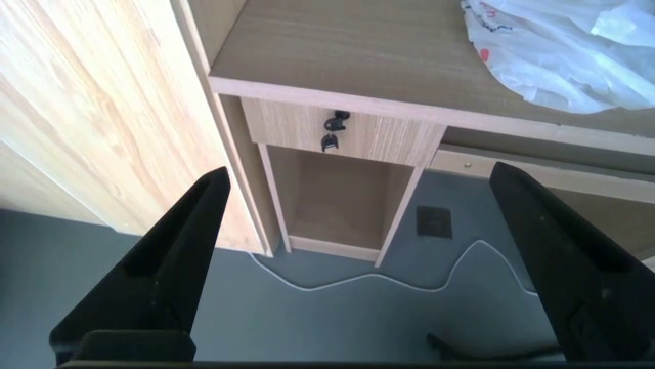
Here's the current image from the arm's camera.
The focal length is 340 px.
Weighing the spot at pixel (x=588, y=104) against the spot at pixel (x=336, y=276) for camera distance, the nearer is the spot at pixel (x=588, y=104).
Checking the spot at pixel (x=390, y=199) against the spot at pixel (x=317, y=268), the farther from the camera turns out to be the spot at pixel (x=317, y=268).
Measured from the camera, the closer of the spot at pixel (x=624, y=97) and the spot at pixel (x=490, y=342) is the spot at pixel (x=624, y=97).
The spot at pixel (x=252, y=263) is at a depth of 104 cm.
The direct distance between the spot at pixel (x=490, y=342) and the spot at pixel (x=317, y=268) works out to 54 cm.
